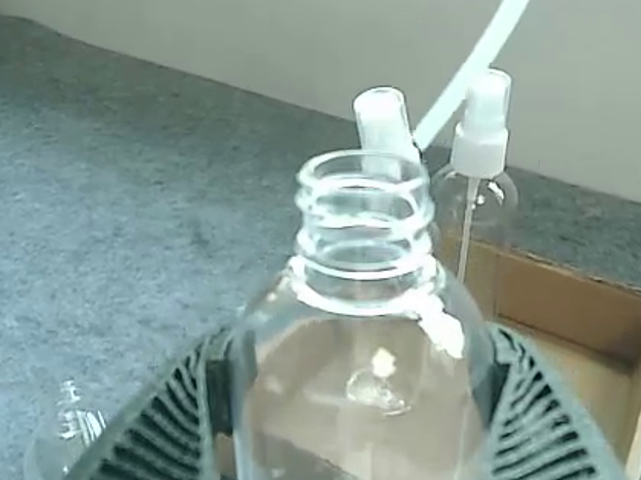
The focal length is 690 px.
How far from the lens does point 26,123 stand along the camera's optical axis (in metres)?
0.539

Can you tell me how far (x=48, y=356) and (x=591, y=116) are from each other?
1.165ft

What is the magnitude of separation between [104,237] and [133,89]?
0.216 meters

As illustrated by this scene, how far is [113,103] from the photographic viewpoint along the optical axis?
1.869 ft

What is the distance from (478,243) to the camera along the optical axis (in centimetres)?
29.5

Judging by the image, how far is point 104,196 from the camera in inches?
17.90

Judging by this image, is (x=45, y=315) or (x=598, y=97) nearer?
(x=45, y=315)

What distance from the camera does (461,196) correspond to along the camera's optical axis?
289 mm

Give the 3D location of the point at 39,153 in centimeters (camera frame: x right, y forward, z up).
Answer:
(-19.5, 50.0, 6.1)

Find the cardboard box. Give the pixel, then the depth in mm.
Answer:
(612, 329), 321 mm

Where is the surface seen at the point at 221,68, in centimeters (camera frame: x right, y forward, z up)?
(-8.6, 60.7, 15.0)

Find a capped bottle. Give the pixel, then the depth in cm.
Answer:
(478, 171), 27.9 cm

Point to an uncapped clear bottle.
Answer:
(360, 301)

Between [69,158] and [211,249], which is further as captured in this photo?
[69,158]

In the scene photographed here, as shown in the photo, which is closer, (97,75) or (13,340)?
(13,340)

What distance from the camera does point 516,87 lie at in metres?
0.468

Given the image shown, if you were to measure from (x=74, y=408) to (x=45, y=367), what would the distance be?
32 mm

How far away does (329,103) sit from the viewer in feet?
1.842

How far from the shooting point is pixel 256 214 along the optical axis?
1.439ft

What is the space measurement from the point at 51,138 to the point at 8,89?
0.103 meters
